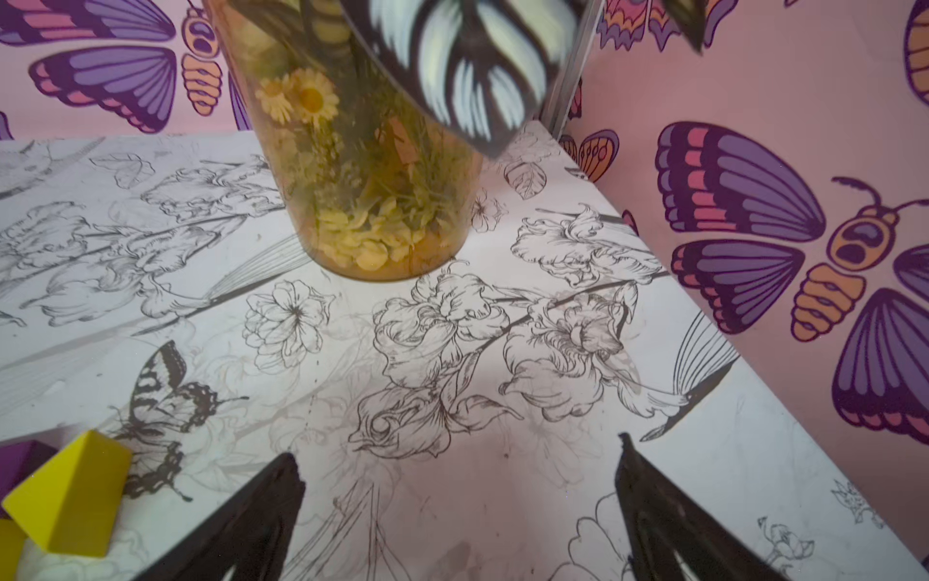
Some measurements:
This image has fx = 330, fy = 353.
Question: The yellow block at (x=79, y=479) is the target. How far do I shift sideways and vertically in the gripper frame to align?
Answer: left 152 millimetres, down 35 millimetres

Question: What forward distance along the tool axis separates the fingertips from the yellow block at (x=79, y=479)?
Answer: 21 millimetres

